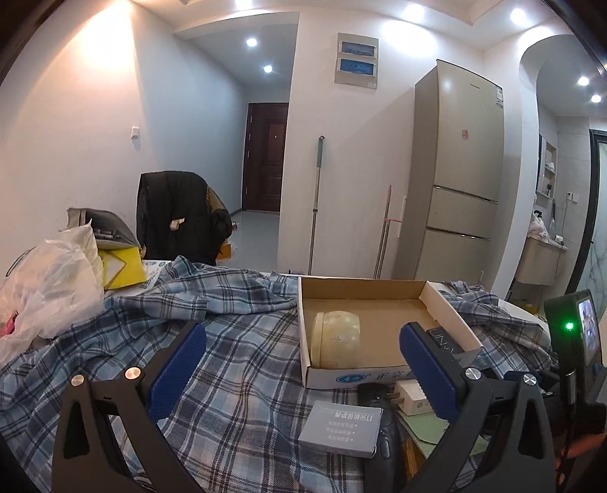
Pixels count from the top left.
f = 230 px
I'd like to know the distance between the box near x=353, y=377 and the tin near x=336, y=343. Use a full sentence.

Going straight from the box near x=353, y=377 to the tin near x=336, y=343 covers 0.05 m.

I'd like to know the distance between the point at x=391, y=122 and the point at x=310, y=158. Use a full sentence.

Going straight from the point at x=391, y=122 to the point at x=310, y=158 covers 0.68 m.

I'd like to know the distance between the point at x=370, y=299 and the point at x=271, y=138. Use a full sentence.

Going straight from the point at x=370, y=299 to the point at x=271, y=138 covers 4.22 m.

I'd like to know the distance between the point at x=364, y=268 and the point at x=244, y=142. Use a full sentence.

Going straight from the point at x=364, y=268 to the point at x=244, y=142 covers 3.53 m.

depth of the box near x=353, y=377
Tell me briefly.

The scene depth at the box near x=353, y=377 is 0.21 m.

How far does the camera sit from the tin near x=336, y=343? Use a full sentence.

The photo places the tin near x=336, y=343 at a depth of 0.21 m.

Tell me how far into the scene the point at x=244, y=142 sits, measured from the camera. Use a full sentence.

The estimated depth of the point at x=244, y=142 from the camera is 4.00 m.

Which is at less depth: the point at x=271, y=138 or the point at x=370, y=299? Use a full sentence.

Between the point at x=271, y=138 and the point at x=370, y=299, the one more in the foreground is the point at x=370, y=299.

